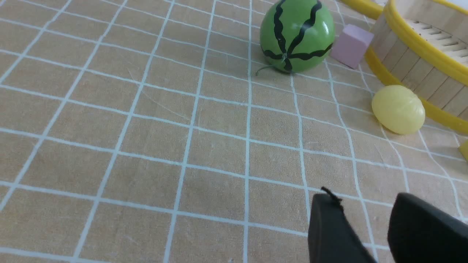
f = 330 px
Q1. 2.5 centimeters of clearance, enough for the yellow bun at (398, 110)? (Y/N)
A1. N.

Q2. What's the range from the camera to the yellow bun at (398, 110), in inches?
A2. Approx. 12.8 inches.

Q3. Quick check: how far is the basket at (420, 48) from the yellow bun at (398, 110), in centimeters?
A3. Approx. 8.8 centimeters.

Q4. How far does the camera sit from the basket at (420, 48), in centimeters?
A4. Approx. 36.0 centimeters.

